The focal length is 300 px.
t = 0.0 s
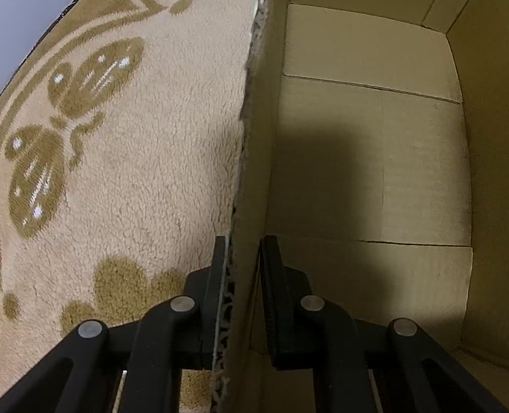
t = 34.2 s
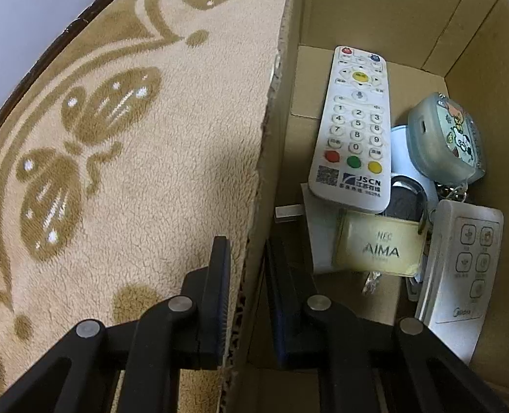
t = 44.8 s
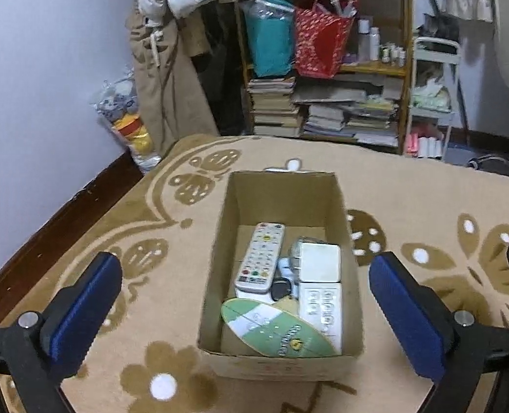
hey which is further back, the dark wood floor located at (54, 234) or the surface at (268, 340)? Of the dark wood floor located at (54, 234) and the surface at (268, 340), the one with the larger depth is the dark wood floor located at (54, 234).
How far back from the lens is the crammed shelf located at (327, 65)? The camera's distance to the crammed shelf located at (327, 65) comes out to 982 millimetres.
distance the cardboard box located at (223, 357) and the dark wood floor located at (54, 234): Taking depth into account, the cardboard box located at (223, 357) and the dark wood floor located at (54, 234) are 1185 millimetres apart.
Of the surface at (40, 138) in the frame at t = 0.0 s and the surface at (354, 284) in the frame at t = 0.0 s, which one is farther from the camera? Comparing the surface at (40, 138) in the frame at t = 0.0 s and the surface at (354, 284) in the frame at t = 0.0 s, the more distant object is the surface at (40, 138) in the frame at t = 0.0 s.
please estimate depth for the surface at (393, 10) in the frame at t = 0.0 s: The camera's distance to the surface at (393, 10) in the frame at t = 0.0 s comes out to 172 millimetres.
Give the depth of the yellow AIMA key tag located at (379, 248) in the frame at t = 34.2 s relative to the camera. Measured from the camera, the yellow AIMA key tag located at (379, 248) in the frame at t = 34.2 s is 147 millimetres away.
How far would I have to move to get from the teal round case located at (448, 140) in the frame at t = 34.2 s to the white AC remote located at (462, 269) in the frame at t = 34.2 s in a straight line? Between the teal round case located at (448, 140) in the frame at t = 34.2 s and the white AC remote located at (462, 269) in the frame at t = 34.2 s, the distance is 70 millimetres.
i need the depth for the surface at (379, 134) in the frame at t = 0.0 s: The camera's distance to the surface at (379, 134) in the frame at t = 0.0 s comes out to 170 millimetres.
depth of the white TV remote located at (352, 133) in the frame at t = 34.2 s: Measured from the camera, the white TV remote located at (352, 133) in the frame at t = 34.2 s is 153 millimetres away.
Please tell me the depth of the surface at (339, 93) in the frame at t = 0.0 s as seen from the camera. The photo places the surface at (339, 93) in the frame at t = 0.0 s at a depth of 176 millimetres.
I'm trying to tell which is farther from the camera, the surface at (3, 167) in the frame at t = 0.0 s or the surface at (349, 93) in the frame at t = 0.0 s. Of the pair the surface at (3, 167) in the frame at t = 0.0 s and the surface at (349, 93) in the frame at t = 0.0 s, the one farther out is the surface at (3, 167) in the frame at t = 0.0 s.
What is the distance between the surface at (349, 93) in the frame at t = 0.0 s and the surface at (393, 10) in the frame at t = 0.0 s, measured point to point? The surface at (393, 10) in the frame at t = 0.0 s lies at a distance from the surface at (349, 93) in the frame at t = 0.0 s of about 85 millimetres.
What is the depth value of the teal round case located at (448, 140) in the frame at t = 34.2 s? The camera depth at the teal round case located at (448, 140) in the frame at t = 34.2 s is 138 millimetres.
